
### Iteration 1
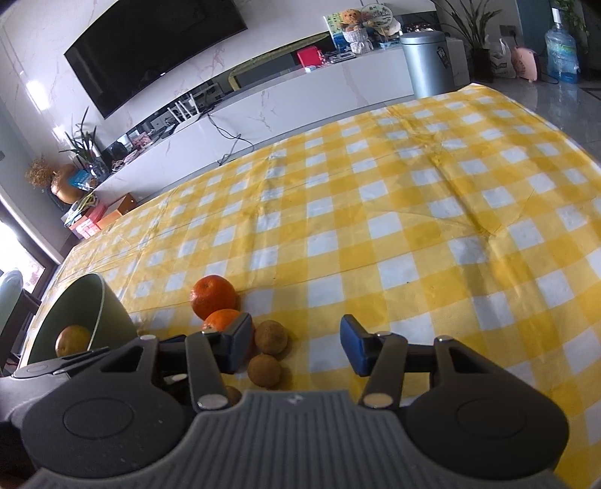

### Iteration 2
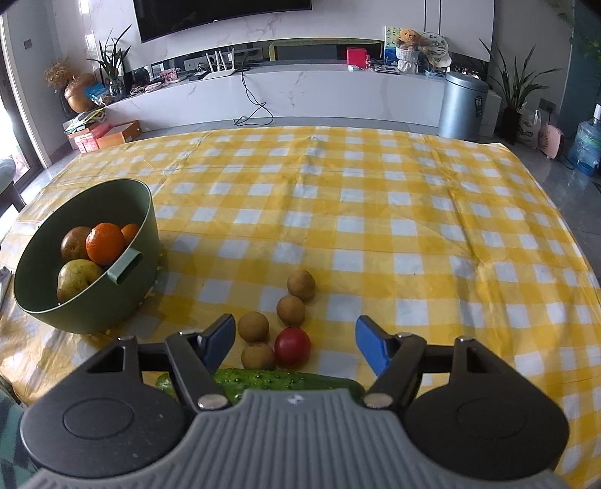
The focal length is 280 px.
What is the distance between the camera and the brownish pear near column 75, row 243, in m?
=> Roughly 0.249 metres from the viewpoint.
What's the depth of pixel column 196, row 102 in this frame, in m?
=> About 1.574 metres from the camera.
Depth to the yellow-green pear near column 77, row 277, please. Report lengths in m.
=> Close to 0.216 metres.
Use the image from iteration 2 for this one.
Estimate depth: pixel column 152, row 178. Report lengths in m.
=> 0.437 metres or so.
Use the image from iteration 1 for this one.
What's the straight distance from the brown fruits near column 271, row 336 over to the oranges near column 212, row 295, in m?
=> About 0.071 metres.
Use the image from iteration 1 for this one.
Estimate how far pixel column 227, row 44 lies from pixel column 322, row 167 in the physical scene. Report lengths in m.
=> It comes to 1.620 metres.
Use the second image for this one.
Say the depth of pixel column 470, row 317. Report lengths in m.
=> Roughly 0.224 metres from the viewpoint.
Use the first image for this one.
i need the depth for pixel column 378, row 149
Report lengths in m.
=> It's about 0.345 metres away.
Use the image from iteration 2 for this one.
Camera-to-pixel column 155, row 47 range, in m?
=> Approximately 1.478 metres.
